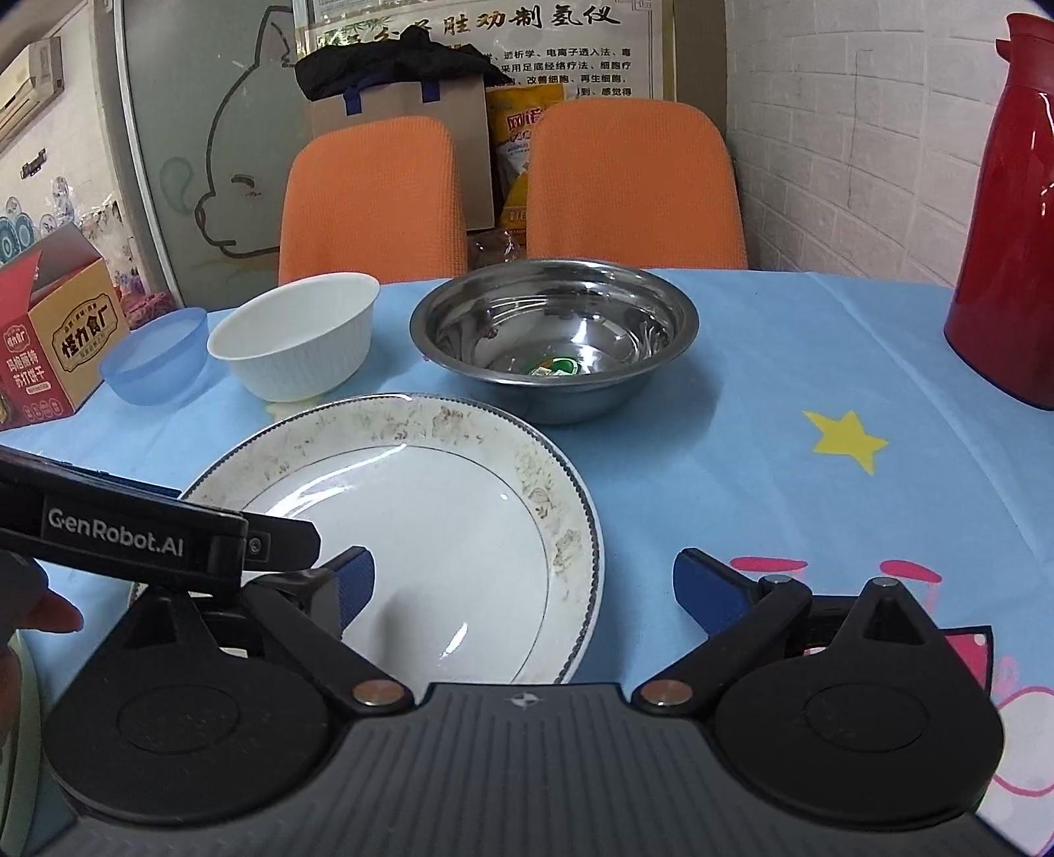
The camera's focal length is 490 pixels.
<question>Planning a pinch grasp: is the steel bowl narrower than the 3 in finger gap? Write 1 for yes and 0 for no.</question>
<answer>0</answer>
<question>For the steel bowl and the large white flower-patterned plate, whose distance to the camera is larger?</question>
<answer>steel bowl</answer>
